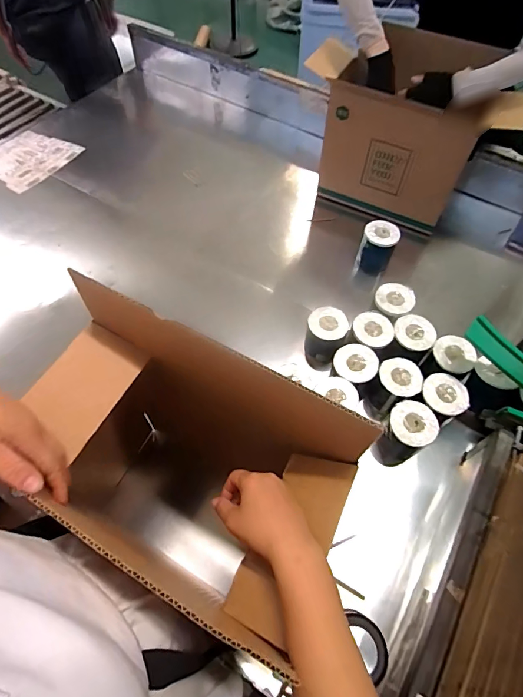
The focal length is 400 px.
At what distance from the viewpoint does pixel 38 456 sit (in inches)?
14.28

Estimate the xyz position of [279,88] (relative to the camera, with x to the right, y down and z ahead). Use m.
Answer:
(0.064, -0.927, 1.419)

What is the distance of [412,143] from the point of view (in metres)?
1.02

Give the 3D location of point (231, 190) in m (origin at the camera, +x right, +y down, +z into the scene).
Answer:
(-0.096, -0.509, 1.283)

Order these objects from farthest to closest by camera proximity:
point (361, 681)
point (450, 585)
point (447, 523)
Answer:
point (447, 523)
point (450, 585)
point (361, 681)

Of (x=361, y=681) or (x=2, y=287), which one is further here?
(x=2, y=287)

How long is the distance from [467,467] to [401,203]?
743mm

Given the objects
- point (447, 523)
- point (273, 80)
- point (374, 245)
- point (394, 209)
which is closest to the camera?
point (447, 523)

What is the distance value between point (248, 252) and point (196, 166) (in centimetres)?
46.5

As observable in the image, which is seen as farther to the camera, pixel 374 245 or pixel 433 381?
pixel 374 245

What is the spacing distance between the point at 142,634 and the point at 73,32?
205.9cm

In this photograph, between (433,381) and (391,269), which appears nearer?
(433,381)

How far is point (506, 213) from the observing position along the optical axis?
1.22 metres

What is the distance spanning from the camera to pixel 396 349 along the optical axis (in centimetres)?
89.2

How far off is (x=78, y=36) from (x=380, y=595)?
7.064 ft

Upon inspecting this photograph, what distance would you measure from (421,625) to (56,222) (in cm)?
140.0

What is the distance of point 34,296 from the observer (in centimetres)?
125.3

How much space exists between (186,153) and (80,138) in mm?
439

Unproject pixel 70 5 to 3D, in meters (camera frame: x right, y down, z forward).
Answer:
(-0.738, -1.324, 1.539)

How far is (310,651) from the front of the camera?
1.047 ft

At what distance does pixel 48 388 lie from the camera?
1.641 ft

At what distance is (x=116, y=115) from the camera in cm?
158.0

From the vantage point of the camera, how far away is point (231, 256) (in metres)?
1.17
